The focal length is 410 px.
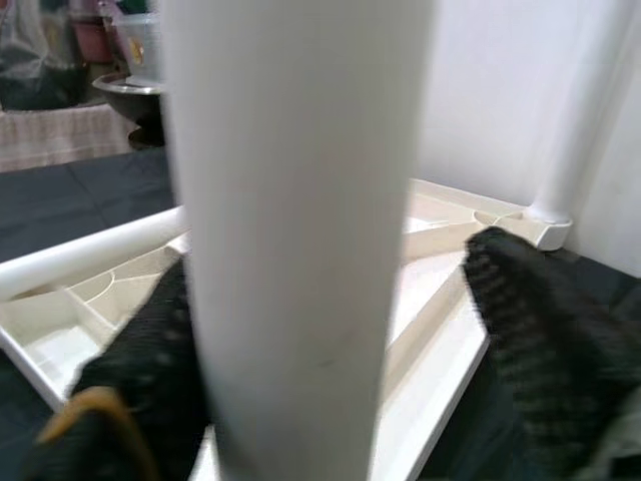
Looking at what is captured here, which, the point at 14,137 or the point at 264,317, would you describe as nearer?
the point at 264,317

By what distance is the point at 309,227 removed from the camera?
0.052 metres

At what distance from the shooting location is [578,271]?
1.461 ft

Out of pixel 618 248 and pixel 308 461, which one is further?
pixel 618 248

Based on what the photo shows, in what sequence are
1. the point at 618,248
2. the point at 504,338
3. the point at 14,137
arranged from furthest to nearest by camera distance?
the point at 14,137 → the point at 618,248 → the point at 504,338

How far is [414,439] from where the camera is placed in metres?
0.243

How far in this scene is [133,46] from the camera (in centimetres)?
81.2

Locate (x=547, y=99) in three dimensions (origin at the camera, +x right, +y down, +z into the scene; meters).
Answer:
(0.250, -0.150, 0.442)

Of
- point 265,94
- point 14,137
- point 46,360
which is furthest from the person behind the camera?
point 14,137

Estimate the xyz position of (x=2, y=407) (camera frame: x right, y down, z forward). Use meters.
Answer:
(-0.206, 0.111, 0.262)

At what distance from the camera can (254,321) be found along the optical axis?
56 mm

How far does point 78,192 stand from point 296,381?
1.936 feet

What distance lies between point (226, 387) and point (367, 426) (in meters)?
0.027

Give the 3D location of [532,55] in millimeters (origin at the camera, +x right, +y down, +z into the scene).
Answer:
(233, -198, 441)

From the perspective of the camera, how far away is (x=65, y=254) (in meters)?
0.326

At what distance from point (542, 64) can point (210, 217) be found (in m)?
0.494

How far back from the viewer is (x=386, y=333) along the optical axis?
0.066m

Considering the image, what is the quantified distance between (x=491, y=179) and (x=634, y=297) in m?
0.204

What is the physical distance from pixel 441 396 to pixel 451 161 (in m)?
0.376

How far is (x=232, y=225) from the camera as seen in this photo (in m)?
0.053

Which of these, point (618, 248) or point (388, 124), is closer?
point (388, 124)

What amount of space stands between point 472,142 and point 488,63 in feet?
0.318

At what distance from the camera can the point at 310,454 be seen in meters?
0.066
